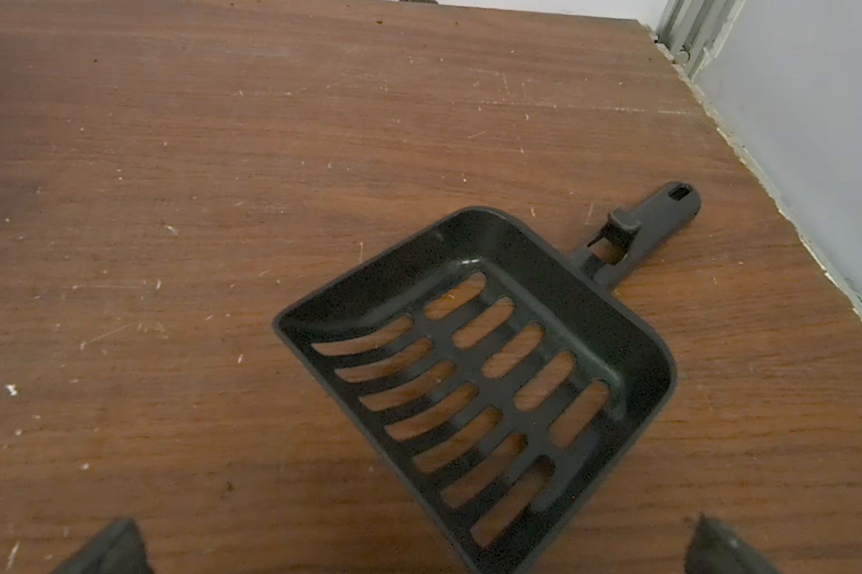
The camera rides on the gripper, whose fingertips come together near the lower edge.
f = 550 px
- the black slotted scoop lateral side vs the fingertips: right
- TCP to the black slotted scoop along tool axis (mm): 112
